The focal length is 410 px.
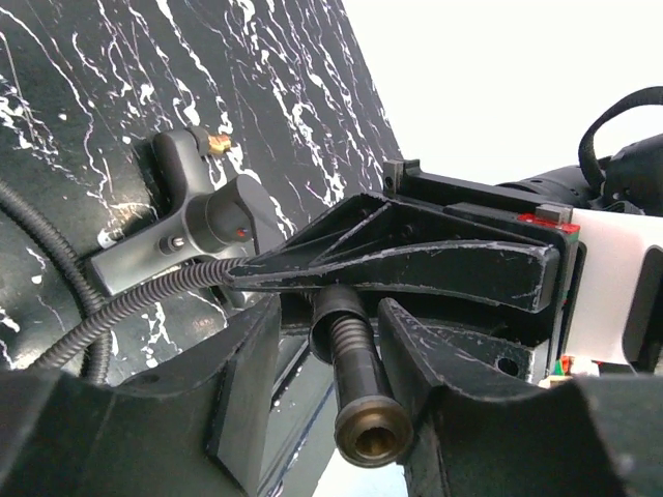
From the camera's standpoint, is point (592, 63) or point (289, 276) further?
point (592, 63)

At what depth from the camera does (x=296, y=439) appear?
45.4 centimetres

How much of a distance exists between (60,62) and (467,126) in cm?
66.9

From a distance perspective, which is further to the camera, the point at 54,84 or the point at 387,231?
the point at 54,84

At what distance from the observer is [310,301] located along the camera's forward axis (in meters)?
0.167

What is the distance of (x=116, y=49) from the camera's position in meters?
0.348

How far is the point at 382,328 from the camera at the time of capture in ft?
0.450

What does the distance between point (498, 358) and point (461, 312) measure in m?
0.022

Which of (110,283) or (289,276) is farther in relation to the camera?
(110,283)

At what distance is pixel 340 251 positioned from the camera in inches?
6.83

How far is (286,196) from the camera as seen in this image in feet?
1.644

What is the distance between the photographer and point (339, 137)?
2.024 feet

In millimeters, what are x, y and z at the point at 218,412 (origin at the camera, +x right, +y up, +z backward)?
(-20, -29, -71)

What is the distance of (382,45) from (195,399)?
0.811 metres

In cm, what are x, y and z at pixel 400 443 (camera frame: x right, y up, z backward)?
(1.6, -4.5, -9.5)

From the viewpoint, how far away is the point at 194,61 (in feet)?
1.359

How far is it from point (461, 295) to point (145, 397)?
4.84 inches

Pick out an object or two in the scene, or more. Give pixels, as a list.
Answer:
- round brass ring (370, 433)
